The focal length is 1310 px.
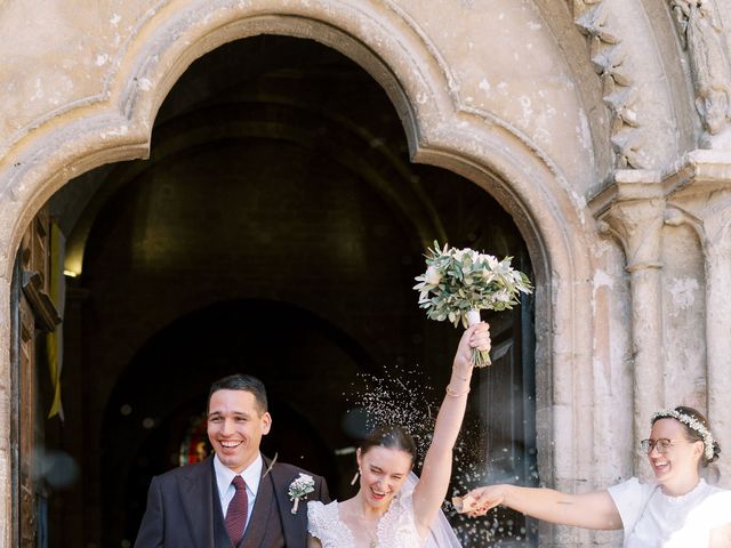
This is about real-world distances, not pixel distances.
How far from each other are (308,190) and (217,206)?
1.08m

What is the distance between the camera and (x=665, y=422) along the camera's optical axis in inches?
214

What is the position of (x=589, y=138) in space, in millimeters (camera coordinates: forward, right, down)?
(6863, 1176, -709)

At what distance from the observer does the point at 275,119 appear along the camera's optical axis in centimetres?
1473

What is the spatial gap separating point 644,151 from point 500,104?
0.78 meters

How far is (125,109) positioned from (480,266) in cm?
236

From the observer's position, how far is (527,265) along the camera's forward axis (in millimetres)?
7238

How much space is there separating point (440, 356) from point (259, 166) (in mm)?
3377

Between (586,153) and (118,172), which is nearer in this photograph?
(586,153)

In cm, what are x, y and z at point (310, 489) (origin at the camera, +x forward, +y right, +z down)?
(502, -21, 82)

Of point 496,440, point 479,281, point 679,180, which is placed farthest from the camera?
point 496,440

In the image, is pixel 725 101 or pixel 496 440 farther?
pixel 496 440

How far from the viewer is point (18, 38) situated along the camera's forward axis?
648cm

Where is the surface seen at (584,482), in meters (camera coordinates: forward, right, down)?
(6.59, 1.10, 1.05)

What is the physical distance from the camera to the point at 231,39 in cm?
691

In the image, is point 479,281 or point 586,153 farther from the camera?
point 586,153

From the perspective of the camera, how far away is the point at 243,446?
487 cm

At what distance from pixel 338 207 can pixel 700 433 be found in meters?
10.2

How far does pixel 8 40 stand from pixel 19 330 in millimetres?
1484

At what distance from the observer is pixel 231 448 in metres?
4.84

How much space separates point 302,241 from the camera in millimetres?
15539

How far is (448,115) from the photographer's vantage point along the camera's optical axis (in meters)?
6.74

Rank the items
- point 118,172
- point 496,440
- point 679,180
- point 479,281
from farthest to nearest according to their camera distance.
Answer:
point 118,172 > point 496,440 > point 679,180 > point 479,281
